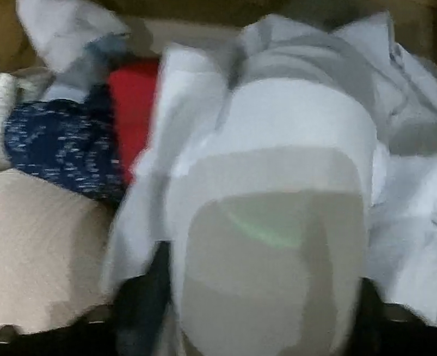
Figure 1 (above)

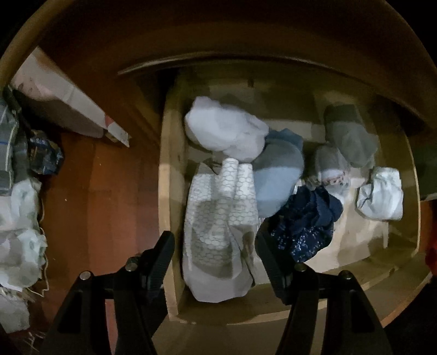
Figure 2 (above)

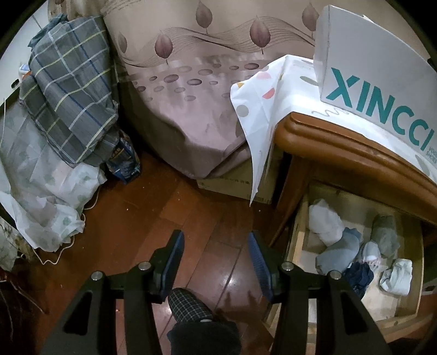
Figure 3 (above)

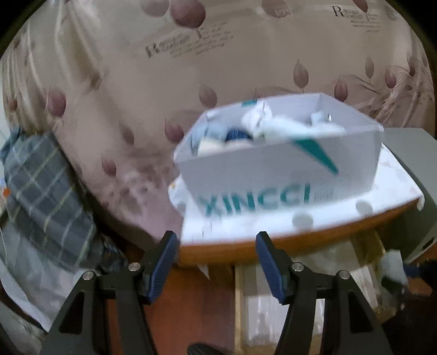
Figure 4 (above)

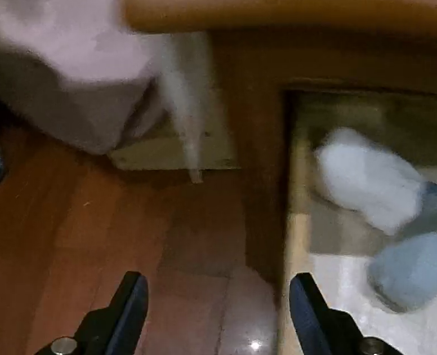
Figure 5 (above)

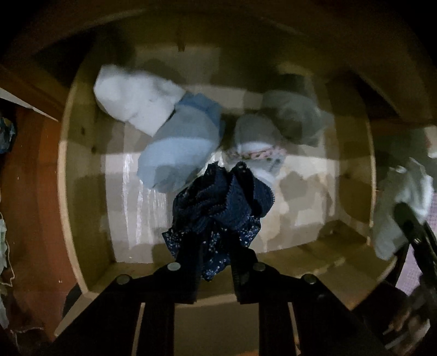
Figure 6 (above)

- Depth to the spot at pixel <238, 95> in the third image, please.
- about 37.5 centimetres
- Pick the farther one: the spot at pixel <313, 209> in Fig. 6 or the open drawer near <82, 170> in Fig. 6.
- the spot at pixel <313, 209> in Fig. 6
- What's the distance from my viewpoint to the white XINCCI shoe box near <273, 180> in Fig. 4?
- about 19.8 centimetres
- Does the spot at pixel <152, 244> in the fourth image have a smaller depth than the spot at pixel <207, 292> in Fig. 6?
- nope
